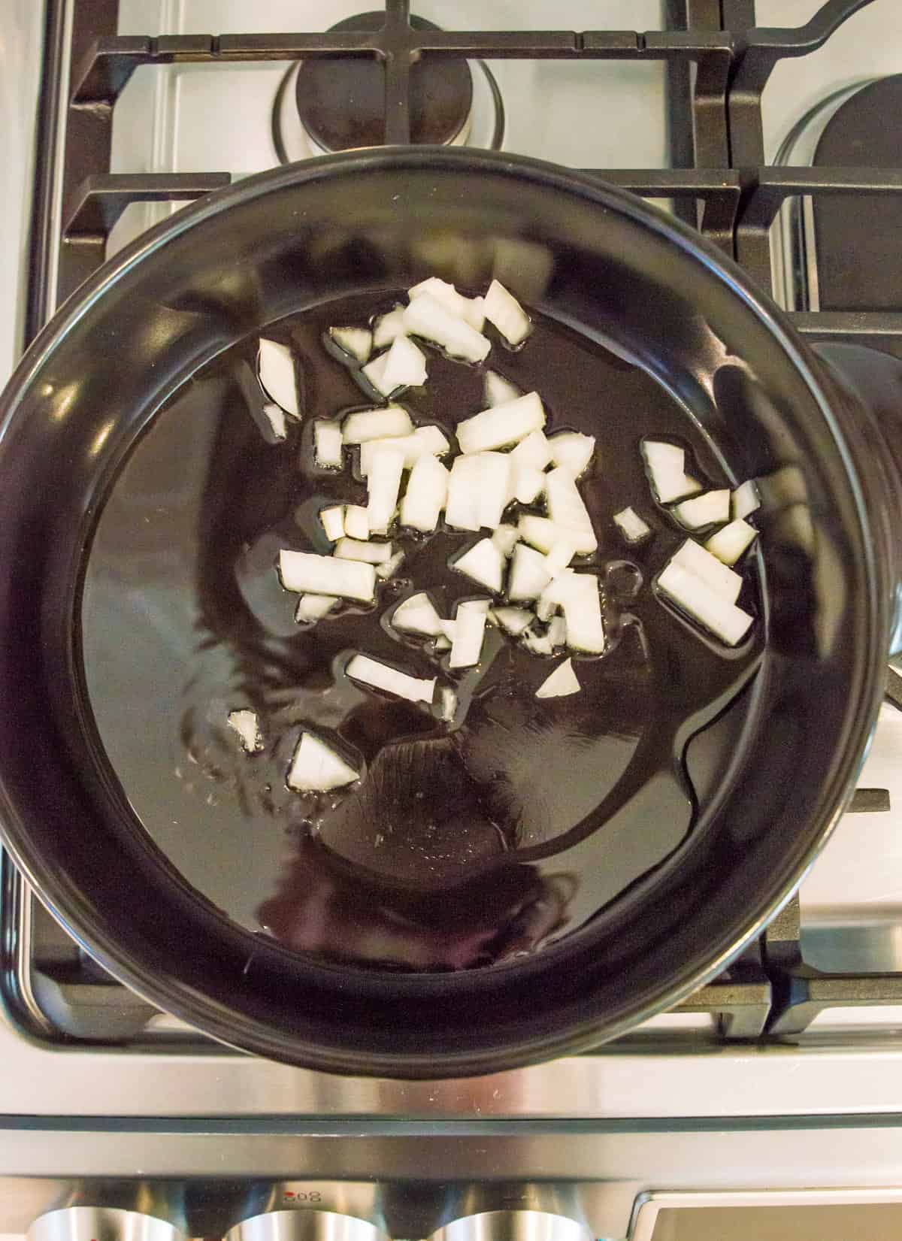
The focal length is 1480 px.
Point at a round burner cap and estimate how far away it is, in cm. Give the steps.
Position in the image: (362, 95)
Endpoints: (297, 95), (472, 92)
Size in the image = sqrt((472 - 297)^2 + (95 - 92)^2) = 175 px
Real size ≈ 5.4 cm
Depth = focal length * real size / size in the image = 1480 * 5.4 / 175 = 45.7 cm
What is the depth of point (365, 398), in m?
0.47
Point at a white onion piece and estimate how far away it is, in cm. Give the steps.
Position in the image: (703, 603)
Endpoints: (663, 571), (745, 634)
Size in the image = sqrt((745 - 663)^2 + (634 - 571)^2) = 103 px
Real size ≈ 3.1 cm
Depth = focal length * real size / size in the image = 1480 * 3.1 / 103 = 44.5 cm
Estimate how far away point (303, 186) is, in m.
0.43
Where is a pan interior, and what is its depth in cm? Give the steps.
Position in the image: (425, 785)
Endpoints: (92, 543), (707, 815)
Size in the image = sqrt((707 - 92)^2 + (815 - 543)^2) = 672 px
Real size ≈ 20.4 cm
Depth = focal length * real size / size in the image = 1480 * 20.4 / 672 = 44.9 cm
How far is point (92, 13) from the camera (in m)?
0.46
